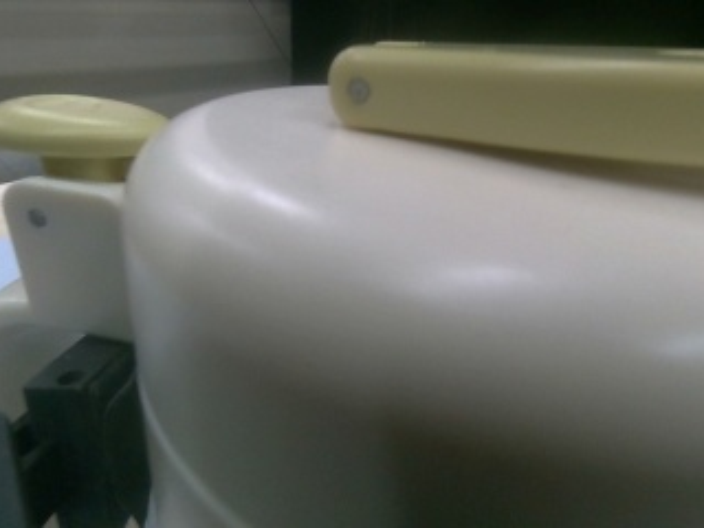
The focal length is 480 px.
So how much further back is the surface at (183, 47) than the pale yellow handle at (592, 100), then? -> 120.6 centimetres
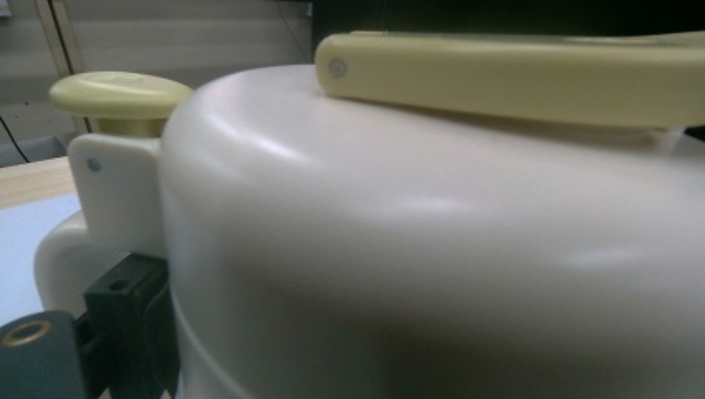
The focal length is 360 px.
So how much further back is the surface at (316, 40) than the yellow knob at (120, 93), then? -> 129.3 centimetres
